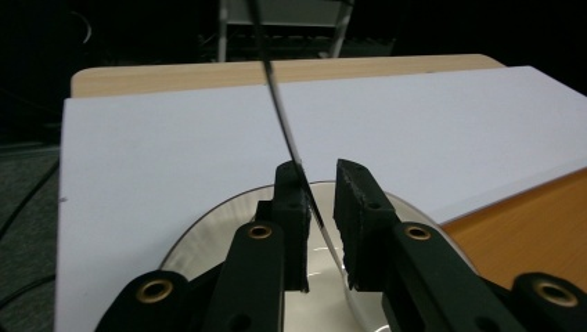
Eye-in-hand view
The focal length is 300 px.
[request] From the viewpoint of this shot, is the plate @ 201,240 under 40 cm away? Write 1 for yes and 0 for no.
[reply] 1
